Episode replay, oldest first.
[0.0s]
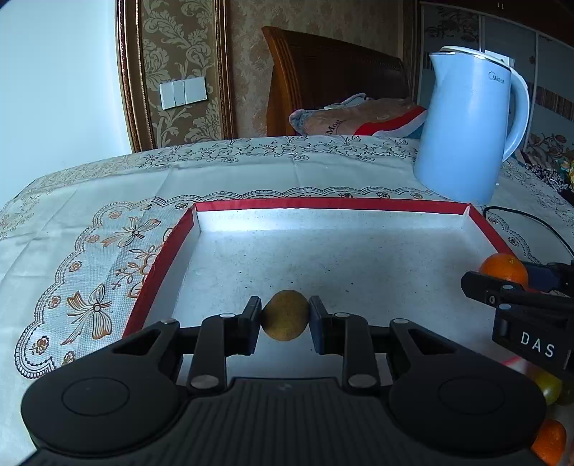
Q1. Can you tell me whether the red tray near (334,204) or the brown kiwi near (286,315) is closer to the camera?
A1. brown kiwi

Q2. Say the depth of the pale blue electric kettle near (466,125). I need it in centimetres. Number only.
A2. 29.2

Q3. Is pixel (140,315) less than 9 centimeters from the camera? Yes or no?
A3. No.

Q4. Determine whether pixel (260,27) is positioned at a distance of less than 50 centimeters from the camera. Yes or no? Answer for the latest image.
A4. No.

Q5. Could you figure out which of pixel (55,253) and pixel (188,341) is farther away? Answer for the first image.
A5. pixel (55,253)

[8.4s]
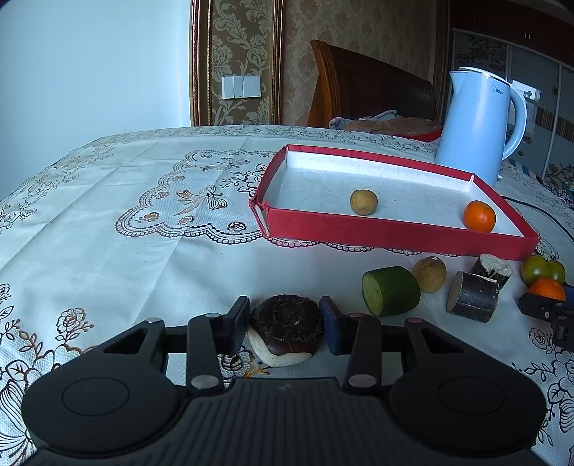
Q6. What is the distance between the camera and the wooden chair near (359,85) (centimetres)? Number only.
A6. 128.8

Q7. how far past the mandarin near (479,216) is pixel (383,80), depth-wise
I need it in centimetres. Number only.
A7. 120.8

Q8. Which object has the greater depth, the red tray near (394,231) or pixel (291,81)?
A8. pixel (291,81)

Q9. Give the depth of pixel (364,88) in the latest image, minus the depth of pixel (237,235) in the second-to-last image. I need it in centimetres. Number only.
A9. 105.9

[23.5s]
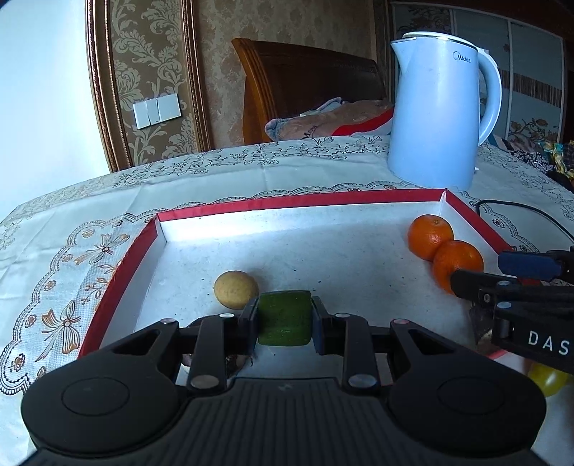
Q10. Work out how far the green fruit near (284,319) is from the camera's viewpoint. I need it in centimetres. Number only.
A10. 13.2

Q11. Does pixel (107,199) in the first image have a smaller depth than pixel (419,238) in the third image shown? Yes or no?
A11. No.

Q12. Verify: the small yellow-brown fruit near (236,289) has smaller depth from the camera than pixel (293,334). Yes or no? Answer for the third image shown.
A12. No.

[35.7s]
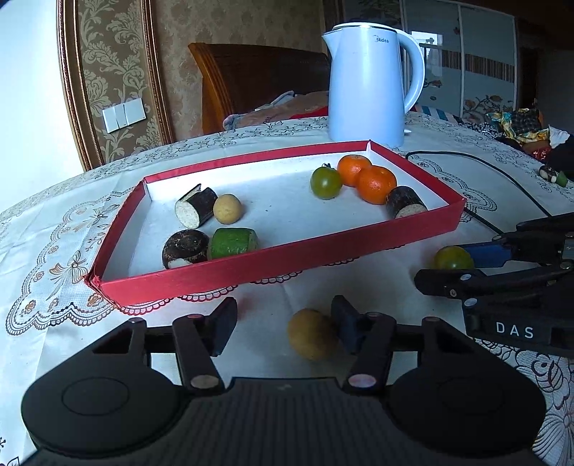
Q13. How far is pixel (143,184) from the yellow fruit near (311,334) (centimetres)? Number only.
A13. 27.7

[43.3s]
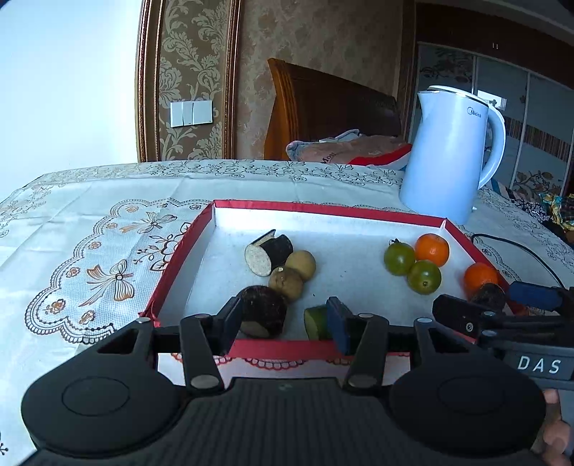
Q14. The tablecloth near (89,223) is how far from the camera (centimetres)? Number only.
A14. 31.2

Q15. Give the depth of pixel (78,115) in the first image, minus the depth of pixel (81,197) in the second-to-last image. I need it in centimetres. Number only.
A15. 19.3

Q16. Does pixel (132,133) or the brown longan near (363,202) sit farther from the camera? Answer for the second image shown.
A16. pixel (132,133)

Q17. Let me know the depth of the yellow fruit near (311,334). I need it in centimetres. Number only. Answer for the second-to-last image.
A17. 13.6

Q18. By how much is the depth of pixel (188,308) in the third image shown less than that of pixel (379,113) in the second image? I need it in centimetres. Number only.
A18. 129.6

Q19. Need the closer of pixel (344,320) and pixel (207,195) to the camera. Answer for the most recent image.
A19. pixel (344,320)

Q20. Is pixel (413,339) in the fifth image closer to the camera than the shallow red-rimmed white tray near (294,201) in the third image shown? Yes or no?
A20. Yes.

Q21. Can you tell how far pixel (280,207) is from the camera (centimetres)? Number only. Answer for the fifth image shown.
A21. 31.9

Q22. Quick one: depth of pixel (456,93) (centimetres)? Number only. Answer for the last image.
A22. 32.4

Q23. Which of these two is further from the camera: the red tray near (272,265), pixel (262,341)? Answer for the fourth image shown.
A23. red tray near (272,265)

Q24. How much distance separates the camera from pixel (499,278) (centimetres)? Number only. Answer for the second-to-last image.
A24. 10.2

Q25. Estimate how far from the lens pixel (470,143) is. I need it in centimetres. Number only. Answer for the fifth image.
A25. 35.1

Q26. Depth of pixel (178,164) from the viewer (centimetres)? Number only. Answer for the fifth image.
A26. 56.7

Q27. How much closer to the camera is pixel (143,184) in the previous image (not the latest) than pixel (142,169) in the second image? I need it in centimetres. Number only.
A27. 8.5

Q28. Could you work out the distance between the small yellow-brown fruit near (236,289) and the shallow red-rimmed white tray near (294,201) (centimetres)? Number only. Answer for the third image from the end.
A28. 11.5

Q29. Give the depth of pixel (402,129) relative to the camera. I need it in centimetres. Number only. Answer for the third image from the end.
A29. 34.8

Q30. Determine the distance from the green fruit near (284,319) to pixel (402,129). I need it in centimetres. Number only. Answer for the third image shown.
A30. 34.3

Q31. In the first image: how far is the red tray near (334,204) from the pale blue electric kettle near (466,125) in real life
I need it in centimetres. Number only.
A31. 24.5

